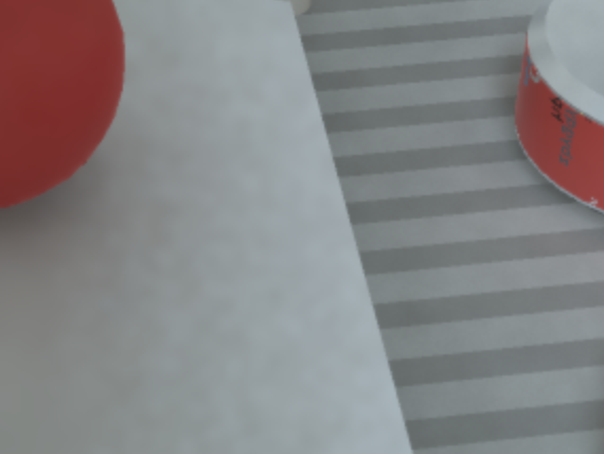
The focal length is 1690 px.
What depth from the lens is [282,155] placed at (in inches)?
17.97

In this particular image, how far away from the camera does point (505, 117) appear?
483 millimetres

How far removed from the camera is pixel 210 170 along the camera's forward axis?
45.0cm

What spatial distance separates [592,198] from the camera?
44.6cm

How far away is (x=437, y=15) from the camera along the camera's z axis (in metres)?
0.521

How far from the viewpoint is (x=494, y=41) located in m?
0.512

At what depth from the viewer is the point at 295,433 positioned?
380 millimetres

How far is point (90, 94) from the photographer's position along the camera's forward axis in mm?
404

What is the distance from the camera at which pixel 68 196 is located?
440 mm
